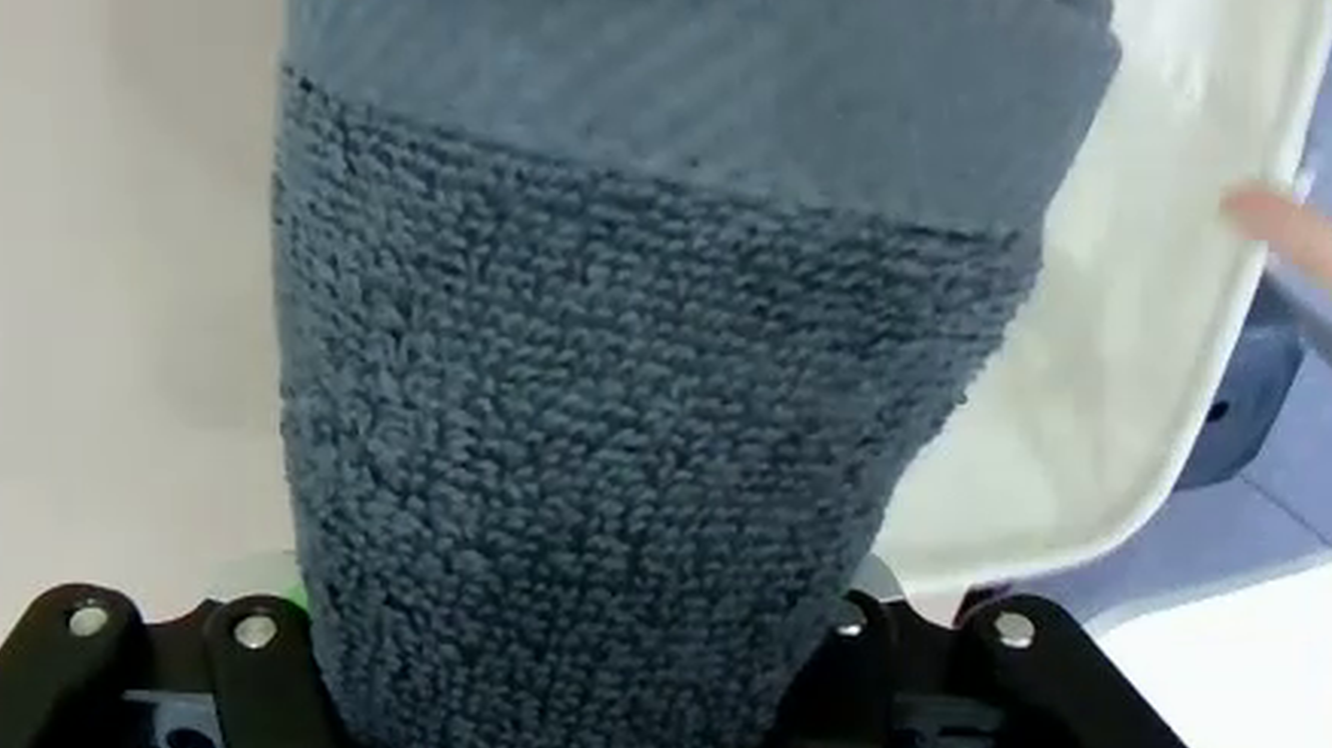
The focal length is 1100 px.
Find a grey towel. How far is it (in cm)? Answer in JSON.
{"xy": [685, 114], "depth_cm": 7.7}
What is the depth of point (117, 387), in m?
0.349
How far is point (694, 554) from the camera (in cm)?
8.8
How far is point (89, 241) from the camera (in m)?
0.323
